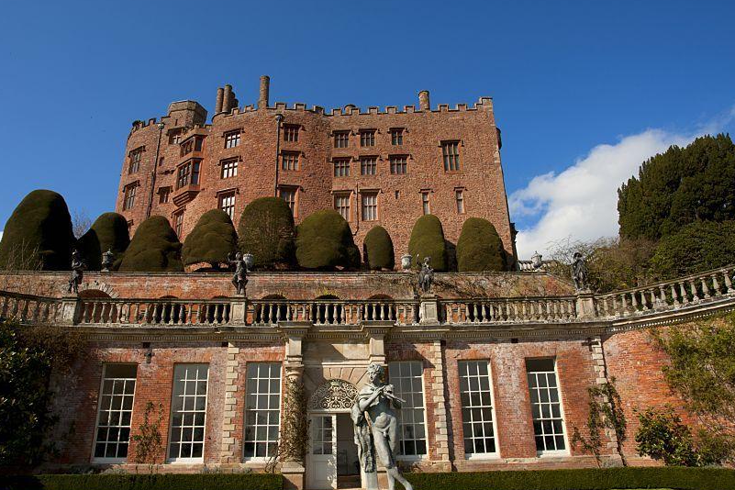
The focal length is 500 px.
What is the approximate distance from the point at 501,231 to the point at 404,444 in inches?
857

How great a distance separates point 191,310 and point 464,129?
26.2 metres

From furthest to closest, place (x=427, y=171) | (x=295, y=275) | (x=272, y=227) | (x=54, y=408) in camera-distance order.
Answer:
(x=427, y=171), (x=272, y=227), (x=295, y=275), (x=54, y=408)

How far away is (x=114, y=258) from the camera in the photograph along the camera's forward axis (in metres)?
30.2

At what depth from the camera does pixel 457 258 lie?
3113 cm

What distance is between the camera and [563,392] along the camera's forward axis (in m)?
16.1

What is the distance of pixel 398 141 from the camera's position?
37.5 meters

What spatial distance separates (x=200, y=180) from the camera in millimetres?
36767

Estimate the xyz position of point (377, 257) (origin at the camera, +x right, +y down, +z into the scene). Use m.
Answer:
(0.58, 0.76, 31.08)

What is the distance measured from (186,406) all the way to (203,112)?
111 ft

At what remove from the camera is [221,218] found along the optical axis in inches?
1146

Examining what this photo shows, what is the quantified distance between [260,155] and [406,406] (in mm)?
24852

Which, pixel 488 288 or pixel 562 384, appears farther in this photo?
pixel 488 288

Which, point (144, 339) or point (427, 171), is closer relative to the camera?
point (144, 339)

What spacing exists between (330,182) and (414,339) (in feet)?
72.8

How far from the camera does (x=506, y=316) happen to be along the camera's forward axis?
16844 mm

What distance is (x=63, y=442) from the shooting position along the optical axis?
46.4 feet

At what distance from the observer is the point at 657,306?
15627mm

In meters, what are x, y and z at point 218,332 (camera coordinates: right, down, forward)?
(-4.68, 2.75, 15.45)

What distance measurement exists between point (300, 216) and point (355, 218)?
12.8 feet

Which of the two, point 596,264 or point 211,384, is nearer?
point 211,384

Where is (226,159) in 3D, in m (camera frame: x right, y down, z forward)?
(-10.41, -6.31, 36.41)

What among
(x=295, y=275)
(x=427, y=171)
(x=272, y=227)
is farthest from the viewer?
(x=427, y=171)
